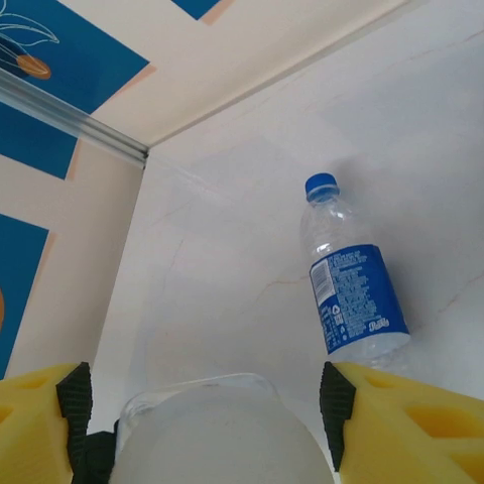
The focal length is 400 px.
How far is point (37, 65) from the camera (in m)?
0.682
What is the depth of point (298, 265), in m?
0.417
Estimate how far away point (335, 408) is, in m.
0.087
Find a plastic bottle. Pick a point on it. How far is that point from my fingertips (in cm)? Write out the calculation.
Where the fingertips would meet: pixel (207, 383), depth ≈ 9.4 cm
Plastic bottle: pixel (359, 310), depth ≈ 29.1 cm
Ahead = object depth - fingertip depth = 29.1 - 9.4 = 19.7 cm
Right of the fingertips ≈ 11.5 cm
Down from the fingertips ≈ 1.7 cm
Straight-line distance = √(ahead² + right² + down²) = √(19.7² + 11.5² + 1.7²) = 22.9 cm
